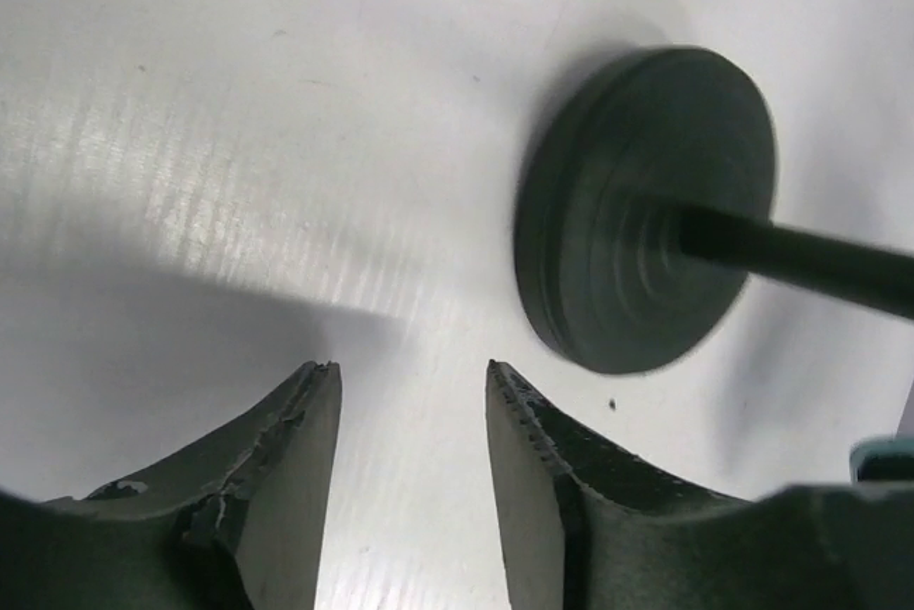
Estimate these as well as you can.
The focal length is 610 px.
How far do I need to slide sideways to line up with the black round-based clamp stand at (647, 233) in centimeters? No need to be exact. 8 centimeters right.
